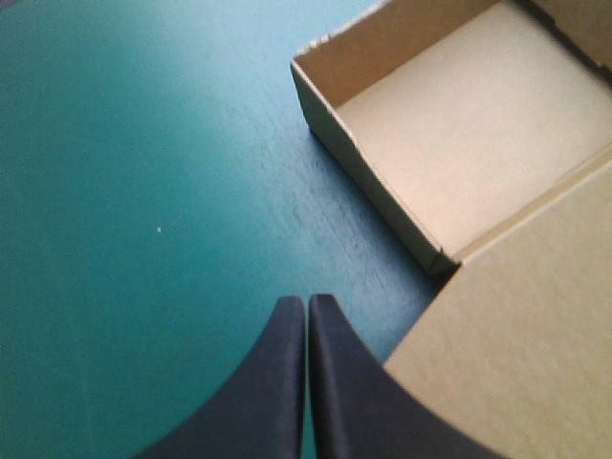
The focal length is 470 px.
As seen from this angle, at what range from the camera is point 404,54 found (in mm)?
443

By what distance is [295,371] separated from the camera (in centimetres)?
8.4

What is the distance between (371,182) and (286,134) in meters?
0.126

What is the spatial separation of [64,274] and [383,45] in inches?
13.96

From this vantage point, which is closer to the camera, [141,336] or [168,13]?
[141,336]

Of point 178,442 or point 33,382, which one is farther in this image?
point 33,382

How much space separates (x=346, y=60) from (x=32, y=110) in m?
0.342

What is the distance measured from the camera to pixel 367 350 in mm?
89

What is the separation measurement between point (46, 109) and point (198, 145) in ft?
0.581

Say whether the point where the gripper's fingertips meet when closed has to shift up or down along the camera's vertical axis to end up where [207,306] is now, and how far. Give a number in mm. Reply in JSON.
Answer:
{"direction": "down", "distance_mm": 56}

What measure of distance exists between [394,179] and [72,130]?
13.00 inches

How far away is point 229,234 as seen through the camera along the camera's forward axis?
0.431m

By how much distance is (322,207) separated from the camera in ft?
1.398

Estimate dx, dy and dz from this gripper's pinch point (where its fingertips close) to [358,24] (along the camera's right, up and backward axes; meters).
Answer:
(0.041, 0.170, -0.241)

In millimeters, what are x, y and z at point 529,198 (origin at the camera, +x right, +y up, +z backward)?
(191, 6, -401)

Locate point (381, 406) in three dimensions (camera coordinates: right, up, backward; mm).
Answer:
(12, -30, -71)

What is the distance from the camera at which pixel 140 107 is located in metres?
0.488

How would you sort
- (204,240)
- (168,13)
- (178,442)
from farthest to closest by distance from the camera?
(168,13) > (204,240) > (178,442)

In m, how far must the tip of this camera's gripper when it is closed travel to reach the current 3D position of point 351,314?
0.282

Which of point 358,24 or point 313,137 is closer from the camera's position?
point 358,24

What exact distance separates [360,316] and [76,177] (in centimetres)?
30.7

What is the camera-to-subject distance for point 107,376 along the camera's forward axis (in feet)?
1.334

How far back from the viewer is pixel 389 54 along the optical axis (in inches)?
16.77

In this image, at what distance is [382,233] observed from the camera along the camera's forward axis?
1.346 ft

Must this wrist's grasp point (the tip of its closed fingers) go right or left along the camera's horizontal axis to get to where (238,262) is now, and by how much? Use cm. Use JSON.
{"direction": "left", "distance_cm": 5.8}

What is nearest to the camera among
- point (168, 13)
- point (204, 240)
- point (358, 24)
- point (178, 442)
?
point (178, 442)

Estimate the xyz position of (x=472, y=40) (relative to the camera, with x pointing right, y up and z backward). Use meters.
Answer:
(0.163, 0.158, -0.456)
